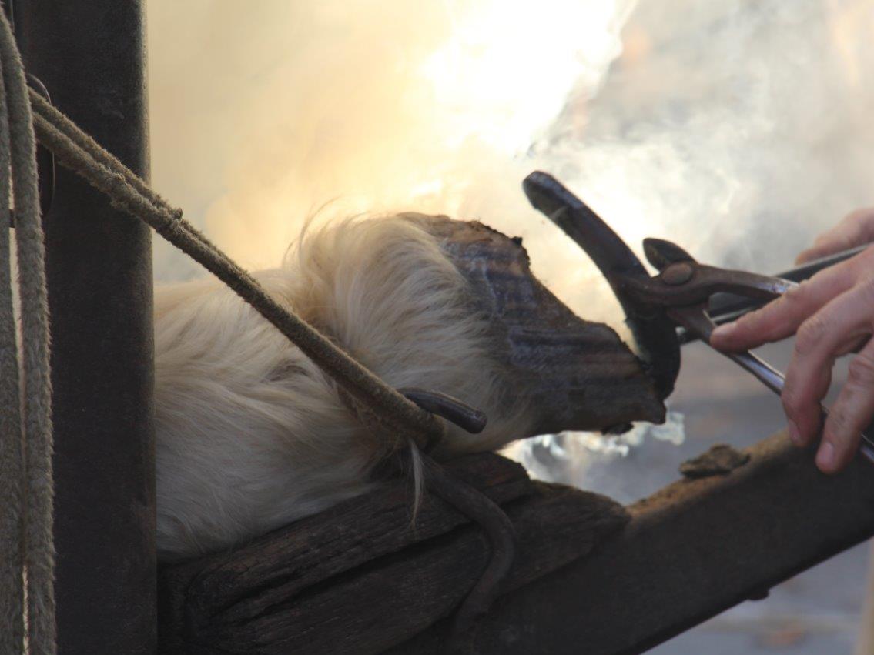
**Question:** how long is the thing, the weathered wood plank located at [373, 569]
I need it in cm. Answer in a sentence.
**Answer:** I make the weathered wood plank located at [373, 569] about 32 centimeters.

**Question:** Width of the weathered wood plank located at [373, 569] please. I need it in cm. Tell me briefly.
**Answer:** Around 10 centimeters, I'd say.

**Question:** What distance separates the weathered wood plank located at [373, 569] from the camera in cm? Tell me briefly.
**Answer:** Around 99 centimeters.

